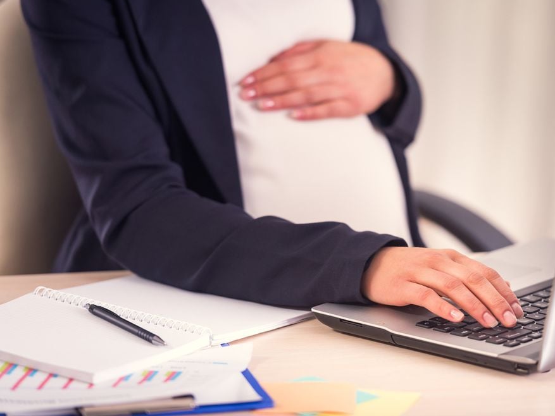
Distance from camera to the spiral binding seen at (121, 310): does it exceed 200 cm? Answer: no
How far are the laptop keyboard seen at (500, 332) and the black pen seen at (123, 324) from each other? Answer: In the real scene, the laptop keyboard seen at (500, 332) and the black pen seen at (123, 324) are separated by 30.0 cm, point to point.
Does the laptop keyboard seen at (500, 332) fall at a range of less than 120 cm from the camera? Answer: yes
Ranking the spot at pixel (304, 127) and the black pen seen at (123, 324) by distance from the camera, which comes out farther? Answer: Between the spot at pixel (304, 127) and the black pen seen at (123, 324), the object deeper in the scene is the spot at pixel (304, 127).
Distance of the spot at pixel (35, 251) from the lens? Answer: The spot at pixel (35, 251) is at a depth of 134.3 cm.
